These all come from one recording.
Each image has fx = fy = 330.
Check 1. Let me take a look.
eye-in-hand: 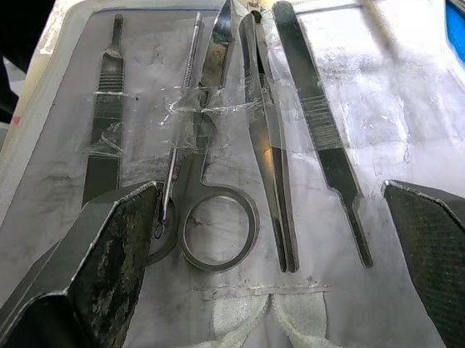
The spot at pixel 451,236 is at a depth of 68mm.
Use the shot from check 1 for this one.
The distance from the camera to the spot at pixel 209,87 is 137mm.
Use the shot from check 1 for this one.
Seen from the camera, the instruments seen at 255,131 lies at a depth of 126mm.
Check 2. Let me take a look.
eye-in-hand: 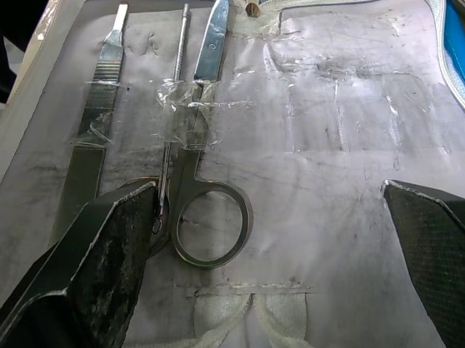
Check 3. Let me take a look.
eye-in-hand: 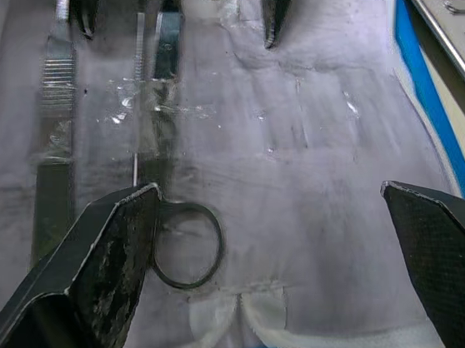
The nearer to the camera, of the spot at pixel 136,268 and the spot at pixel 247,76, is the spot at pixel 136,268.
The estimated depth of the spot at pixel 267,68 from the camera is 146mm.
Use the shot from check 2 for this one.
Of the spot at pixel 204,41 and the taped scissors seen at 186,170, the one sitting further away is the spot at pixel 204,41.
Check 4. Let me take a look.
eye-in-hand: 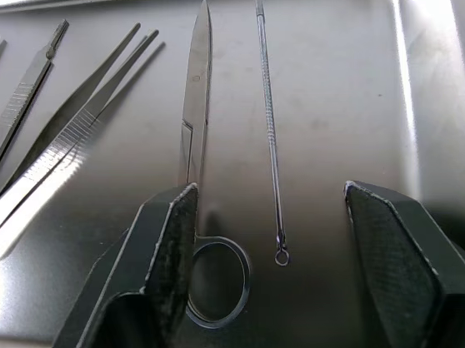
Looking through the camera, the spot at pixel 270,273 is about 95mm away.
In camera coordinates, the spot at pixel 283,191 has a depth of 109mm.
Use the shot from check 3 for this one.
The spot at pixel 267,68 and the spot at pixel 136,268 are 104mm apart.
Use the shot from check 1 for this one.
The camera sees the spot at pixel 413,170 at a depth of 112mm.
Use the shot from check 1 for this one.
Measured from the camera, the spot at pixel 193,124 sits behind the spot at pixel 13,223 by 22mm.
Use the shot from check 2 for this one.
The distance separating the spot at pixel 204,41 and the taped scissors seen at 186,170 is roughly 68mm.
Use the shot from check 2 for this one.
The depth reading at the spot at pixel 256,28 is 152mm.
